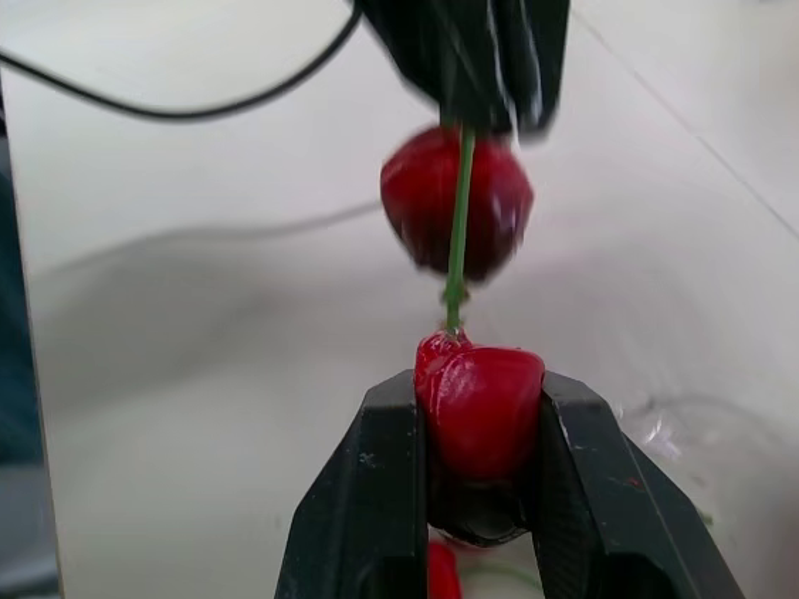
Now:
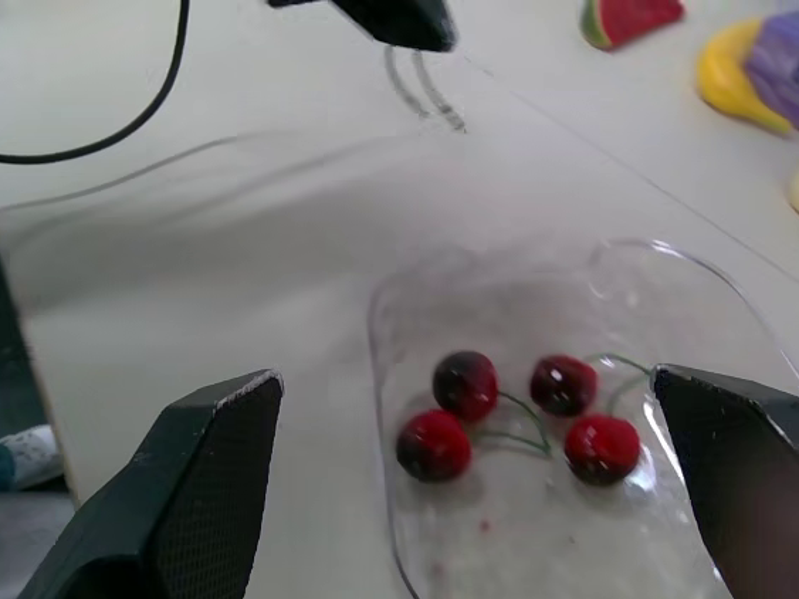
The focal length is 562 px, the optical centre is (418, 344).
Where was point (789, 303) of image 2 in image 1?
out of view
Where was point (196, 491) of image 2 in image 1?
on the gripper
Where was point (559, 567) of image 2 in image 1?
out of view
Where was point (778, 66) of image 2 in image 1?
out of view
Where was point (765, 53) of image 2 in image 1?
out of view
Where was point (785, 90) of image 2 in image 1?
out of view
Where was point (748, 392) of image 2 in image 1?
on the gripper
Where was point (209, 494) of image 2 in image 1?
on the gripper
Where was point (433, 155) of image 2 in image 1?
hidden
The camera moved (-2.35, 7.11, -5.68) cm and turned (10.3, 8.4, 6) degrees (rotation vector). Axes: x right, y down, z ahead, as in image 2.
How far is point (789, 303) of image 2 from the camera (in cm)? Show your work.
In image 1: out of view, so can't triangulate
Estimated depth: about 32.0 cm
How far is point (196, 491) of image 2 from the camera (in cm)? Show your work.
In image 1: it moves with the camera, so can't triangulate
Estimated depth: about 6.6 cm
